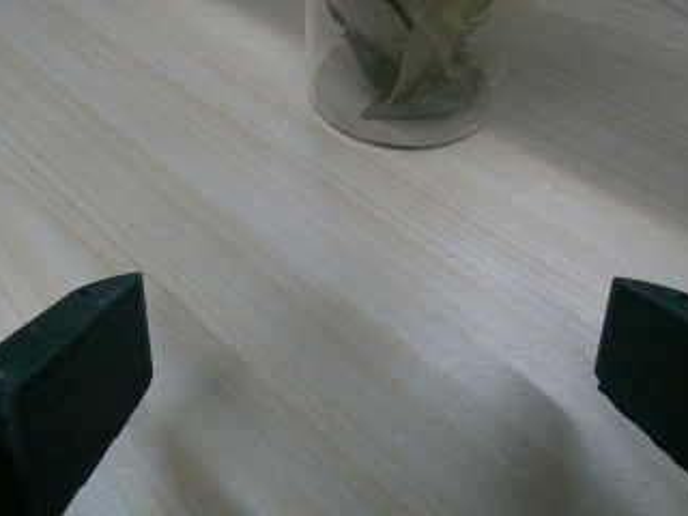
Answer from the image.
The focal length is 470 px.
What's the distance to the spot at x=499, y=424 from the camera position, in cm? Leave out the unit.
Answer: 10.4
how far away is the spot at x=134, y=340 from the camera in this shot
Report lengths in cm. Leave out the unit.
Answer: 7.5
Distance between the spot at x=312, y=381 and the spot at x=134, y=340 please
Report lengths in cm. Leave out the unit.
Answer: 4.5
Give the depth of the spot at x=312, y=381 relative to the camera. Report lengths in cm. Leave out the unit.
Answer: 10.8
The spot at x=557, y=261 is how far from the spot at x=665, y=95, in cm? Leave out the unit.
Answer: 8.8
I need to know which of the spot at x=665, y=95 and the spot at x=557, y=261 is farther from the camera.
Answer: spot at x=665, y=95
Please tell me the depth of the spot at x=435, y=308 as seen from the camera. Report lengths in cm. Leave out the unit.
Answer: 11.9
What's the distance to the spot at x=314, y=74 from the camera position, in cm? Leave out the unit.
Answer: 15.6
